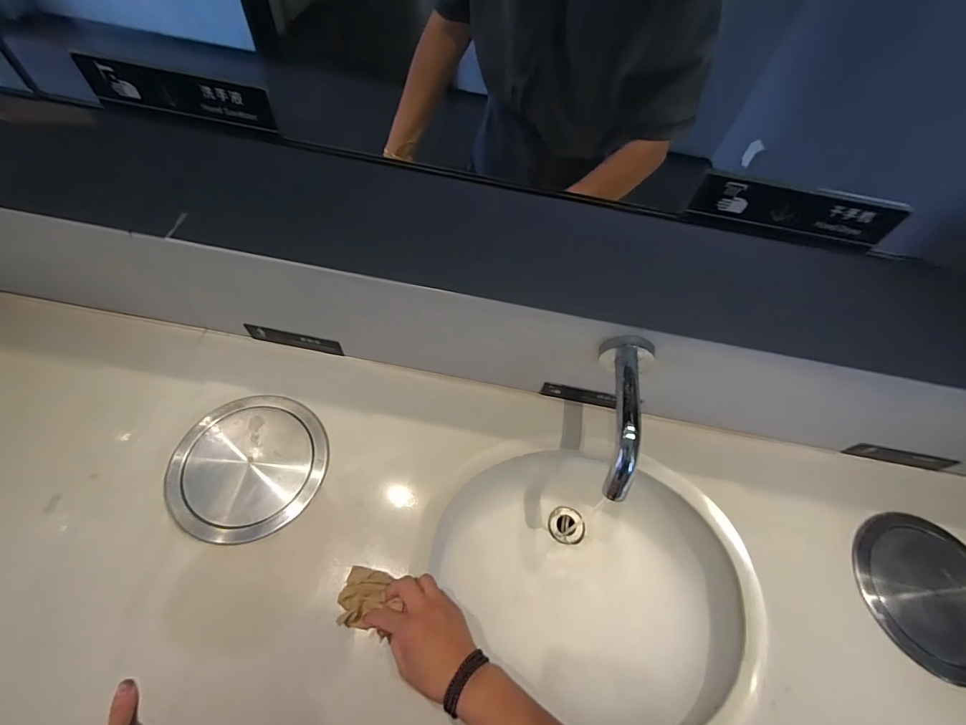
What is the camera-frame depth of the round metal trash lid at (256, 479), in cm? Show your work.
Edges: (165, 471), (327, 471)
Physical size across the view ≈ 22.0 cm
Size in the image = 327 - 165 = 162 px
Focal length ≈ 420 px
Distance from the camera = focal length × physical size / size in the image = 420 × 22.0 / 162 = 57.0 cm
